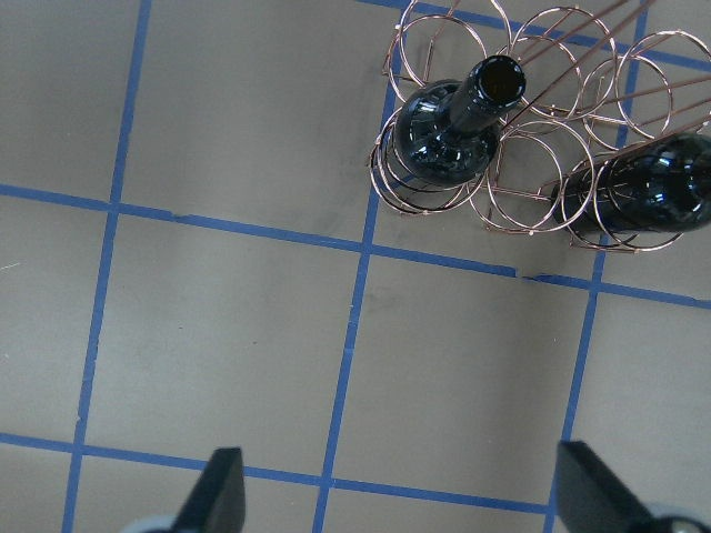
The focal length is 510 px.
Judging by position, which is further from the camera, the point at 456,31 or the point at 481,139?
the point at 456,31

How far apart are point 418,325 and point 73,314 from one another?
1.100 feet

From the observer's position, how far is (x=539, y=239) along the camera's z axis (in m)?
0.52

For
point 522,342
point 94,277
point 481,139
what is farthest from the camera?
point 522,342

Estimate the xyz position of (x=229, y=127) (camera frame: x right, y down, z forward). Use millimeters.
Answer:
(-127, -130, 492)

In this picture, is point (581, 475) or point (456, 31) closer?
point (581, 475)

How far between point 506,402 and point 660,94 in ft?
1.16

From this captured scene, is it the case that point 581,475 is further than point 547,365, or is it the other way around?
point 547,365

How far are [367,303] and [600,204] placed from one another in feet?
0.75

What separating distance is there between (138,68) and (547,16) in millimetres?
401

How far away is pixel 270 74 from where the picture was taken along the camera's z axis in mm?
492

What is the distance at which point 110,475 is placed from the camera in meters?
0.51

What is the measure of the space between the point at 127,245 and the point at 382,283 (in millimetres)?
250

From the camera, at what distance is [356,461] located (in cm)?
52.1

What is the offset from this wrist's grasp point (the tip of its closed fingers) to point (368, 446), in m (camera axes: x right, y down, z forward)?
(-0.005, 0.127, 0.361)

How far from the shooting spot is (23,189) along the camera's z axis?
0.48 metres

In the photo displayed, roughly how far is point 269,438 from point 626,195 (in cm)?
38.9

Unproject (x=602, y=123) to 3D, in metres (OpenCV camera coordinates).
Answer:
(0.243, -0.141, 0.518)

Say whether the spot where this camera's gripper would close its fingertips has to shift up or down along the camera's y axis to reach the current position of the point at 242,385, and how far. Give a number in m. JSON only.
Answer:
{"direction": "down", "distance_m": 0.062}

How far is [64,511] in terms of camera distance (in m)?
0.51

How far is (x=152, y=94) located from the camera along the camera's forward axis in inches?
19.12

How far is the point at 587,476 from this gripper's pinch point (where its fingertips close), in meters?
0.06

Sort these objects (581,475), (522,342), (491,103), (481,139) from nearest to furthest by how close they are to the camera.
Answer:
(581,475) → (491,103) → (481,139) → (522,342)

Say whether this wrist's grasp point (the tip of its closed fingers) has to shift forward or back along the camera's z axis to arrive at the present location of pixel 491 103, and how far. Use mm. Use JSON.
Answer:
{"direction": "forward", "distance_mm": 92}

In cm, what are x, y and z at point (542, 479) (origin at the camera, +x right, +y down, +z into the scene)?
(18.9, 22.7, 53.6)

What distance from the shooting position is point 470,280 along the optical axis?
20.39 inches

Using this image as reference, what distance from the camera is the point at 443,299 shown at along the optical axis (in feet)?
1.70
